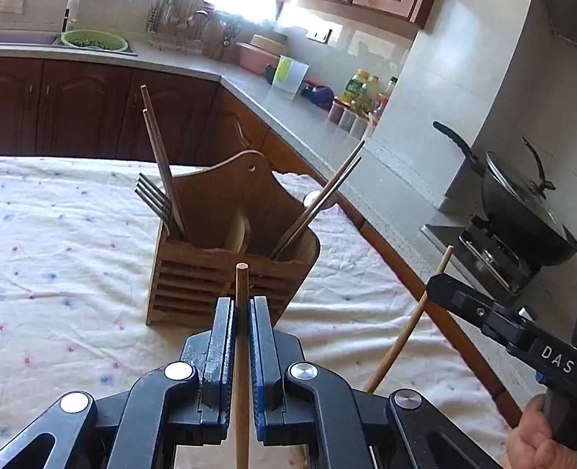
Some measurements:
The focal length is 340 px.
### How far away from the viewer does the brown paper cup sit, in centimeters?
I can't see the brown paper cup here.

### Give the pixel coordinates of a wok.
[518, 217]

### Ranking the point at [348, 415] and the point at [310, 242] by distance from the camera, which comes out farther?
the point at [310, 242]

